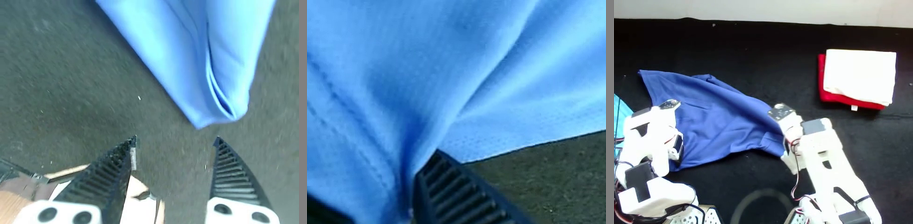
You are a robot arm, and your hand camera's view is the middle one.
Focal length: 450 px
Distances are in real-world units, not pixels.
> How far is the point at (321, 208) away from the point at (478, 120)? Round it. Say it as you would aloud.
Two inches.
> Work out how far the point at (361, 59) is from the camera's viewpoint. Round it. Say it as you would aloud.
Four inches.
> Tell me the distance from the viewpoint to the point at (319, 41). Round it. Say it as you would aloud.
Four inches.
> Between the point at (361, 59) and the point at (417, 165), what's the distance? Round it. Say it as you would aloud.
One inch.
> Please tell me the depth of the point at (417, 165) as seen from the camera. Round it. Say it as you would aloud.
Four inches.
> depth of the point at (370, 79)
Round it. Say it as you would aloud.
Four inches.
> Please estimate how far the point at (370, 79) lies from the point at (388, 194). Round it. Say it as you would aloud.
One inch.
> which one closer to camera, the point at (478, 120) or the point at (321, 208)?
The point at (321, 208).
